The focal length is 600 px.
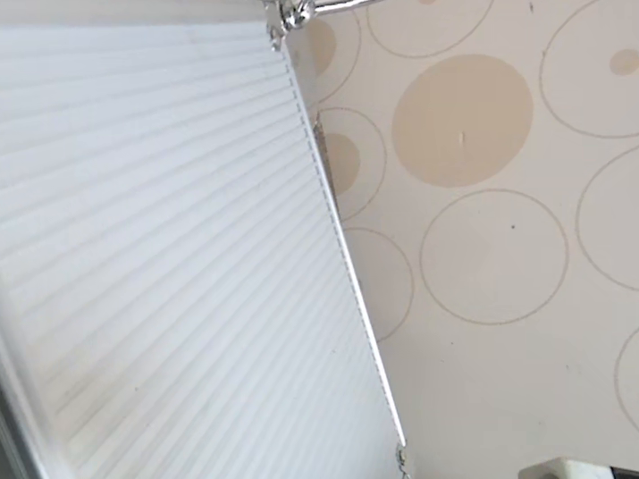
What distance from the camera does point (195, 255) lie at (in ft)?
0.499

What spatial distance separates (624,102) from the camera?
1.825 feet

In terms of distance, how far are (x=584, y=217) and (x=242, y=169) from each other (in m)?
0.413

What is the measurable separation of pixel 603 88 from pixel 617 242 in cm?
11.1

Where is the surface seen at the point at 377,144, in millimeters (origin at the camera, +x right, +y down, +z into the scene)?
(44, -80, 610)

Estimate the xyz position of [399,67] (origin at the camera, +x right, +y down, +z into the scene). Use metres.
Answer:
(0.061, -0.144, 0.613)

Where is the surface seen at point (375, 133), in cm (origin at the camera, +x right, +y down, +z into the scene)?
(4.2, -9.0, 61.2)

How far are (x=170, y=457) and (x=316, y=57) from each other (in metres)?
0.561

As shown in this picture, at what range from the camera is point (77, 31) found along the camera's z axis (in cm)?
12.5

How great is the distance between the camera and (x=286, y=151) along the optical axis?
25.6 cm

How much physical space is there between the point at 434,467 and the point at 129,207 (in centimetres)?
49.5

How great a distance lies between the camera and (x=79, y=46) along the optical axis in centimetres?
12.4

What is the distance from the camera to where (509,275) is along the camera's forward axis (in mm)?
565

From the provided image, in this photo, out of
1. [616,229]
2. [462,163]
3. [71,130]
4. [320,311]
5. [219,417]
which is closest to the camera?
[71,130]

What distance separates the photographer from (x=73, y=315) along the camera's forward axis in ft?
0.327

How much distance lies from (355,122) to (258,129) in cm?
39.9

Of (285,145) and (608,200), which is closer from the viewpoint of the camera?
(285,145)

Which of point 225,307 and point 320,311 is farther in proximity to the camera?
point 320,311

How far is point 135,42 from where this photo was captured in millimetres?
150

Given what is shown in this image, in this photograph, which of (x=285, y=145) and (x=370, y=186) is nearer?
(x=285, y=145)

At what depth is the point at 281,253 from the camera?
0.219m

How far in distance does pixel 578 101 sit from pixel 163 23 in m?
0.457

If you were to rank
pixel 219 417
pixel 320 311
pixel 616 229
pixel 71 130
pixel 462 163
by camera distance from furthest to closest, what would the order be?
pixel 462 163
pixel 616 229
pixel 320 311
pixel 219 417
pixel 71 130
